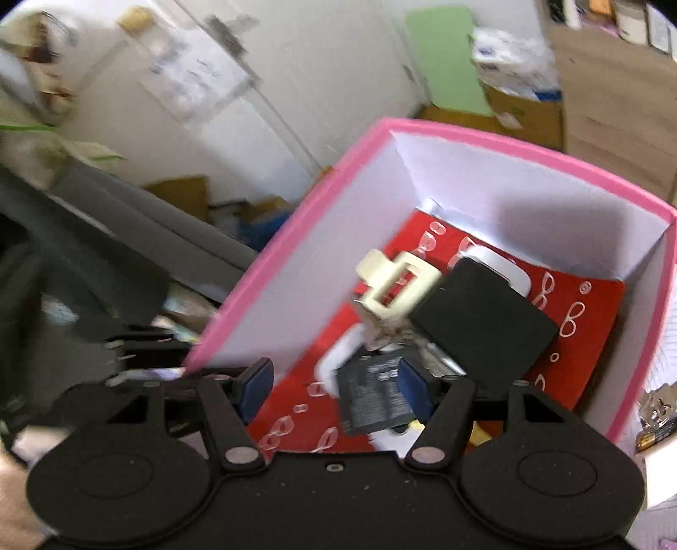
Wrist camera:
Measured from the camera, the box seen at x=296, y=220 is 20cm away.
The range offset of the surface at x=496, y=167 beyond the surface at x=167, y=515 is 14cm.
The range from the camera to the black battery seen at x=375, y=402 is 20cm.
